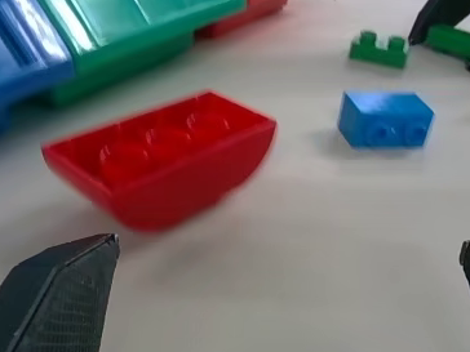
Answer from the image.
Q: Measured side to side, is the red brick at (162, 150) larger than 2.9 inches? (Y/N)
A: N
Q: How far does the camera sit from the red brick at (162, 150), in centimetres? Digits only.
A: 14.9
